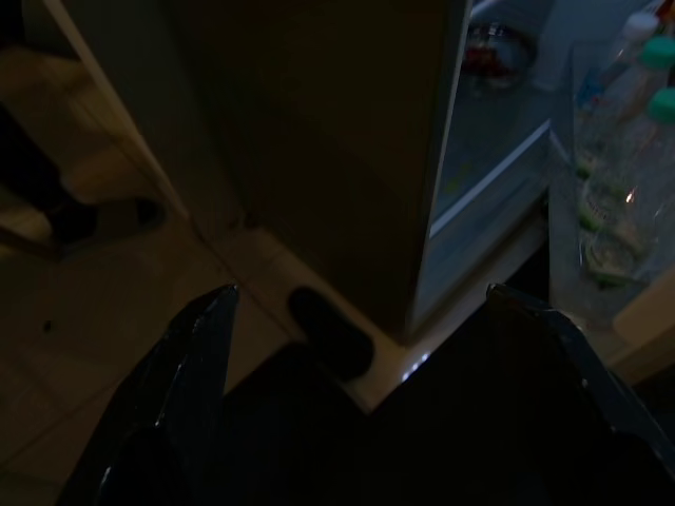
Estimate, in the real 3D scene, the distance from the spot at pixel [479, 251] to the spot at pixel [508, 191]. (Unit: inches) Reply in plain English.
Answer:
Roughly 5.4 inches.
Is the spot at pixel [447, 235] at a shallower depth than the spot at pixel [479, 251]? Return a boolean.
Answer:
True
what is distance of the spot at pixel [256, 284] to the camera
(Unit: inches) Reply in plain English.
Answer:
Maybe 32.0 inches.
